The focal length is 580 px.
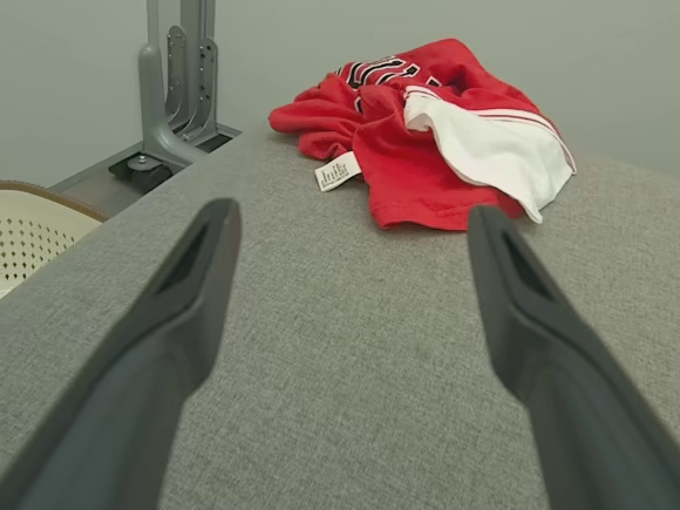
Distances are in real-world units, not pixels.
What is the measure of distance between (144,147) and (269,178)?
53.6cm

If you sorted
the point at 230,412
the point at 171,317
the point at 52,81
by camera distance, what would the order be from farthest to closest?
1. the point at 52,81
2. the point at 230,412
3. the point at 171,317

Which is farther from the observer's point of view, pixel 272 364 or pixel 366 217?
pixel 366 217

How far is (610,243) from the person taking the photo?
344 mm

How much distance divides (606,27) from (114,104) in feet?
2.022

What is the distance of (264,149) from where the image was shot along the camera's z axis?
0.392 m

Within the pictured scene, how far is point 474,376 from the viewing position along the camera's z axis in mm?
252

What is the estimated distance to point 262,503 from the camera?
202 millimetres

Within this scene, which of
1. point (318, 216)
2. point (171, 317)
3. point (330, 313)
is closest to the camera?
point (171, 317)

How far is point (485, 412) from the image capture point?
0.785ft

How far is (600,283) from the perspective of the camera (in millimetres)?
310

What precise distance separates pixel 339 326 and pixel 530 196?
0.153 m

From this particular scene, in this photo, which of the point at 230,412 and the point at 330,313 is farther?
the point at 330,313

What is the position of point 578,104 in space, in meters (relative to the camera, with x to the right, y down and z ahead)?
(0.290, -0.182, 0.680)

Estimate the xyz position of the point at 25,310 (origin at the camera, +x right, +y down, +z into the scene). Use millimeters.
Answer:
(-136, 24, 247)

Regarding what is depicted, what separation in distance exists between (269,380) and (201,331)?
157 mm

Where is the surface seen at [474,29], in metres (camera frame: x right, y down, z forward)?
(0.161, -0.270, 0.664)

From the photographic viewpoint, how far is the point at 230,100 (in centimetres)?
84.8

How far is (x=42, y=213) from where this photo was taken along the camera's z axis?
2.062 feet

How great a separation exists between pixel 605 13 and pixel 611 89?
0.297 ft

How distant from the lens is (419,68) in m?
0.434

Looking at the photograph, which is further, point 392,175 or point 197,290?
point 392,175

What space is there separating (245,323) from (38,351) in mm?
84
